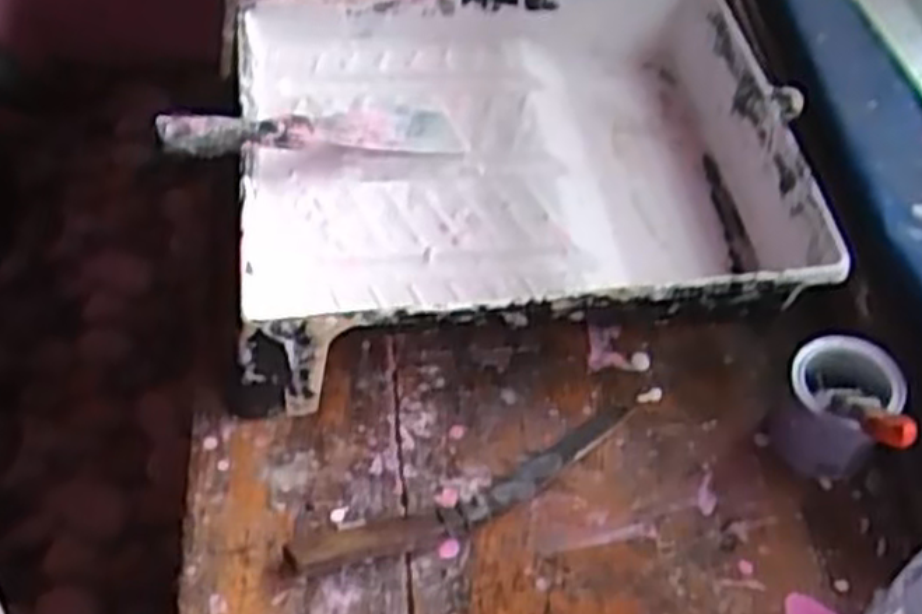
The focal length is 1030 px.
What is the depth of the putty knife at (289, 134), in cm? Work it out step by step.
Edge pixels: (156, 136), (455, 132)
True size parallel to the image plane ≈ 19.0 cm
Apparent size = √((455 − 156)² + (136 − 132)²) = 299 px
Depth = focal length × true size / apparent size = 1030 × 19.0 / 299 = 65.5 cm
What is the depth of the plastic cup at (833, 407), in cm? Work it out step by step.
Edge pixels: (768, 429), (918, 429)
True size parallel to the image plane ≈ 8.2 cm
Apparent size = 918 − 768 = 150 px
Depth = focal length × true size / apparent size = 1030 × 8.2 / 150 = 56.3 cm
